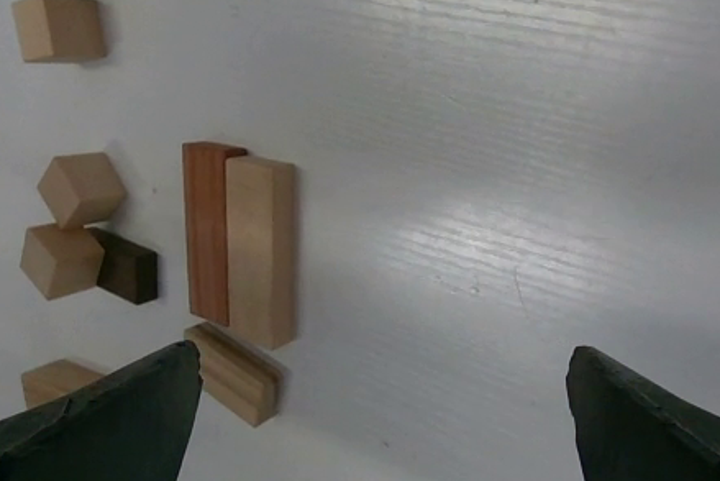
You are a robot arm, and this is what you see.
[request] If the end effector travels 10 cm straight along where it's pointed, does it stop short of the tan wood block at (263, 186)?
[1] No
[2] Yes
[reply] 2
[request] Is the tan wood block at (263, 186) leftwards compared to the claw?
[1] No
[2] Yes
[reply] 2
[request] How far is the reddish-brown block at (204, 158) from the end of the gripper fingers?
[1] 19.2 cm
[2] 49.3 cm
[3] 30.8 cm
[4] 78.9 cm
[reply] 1
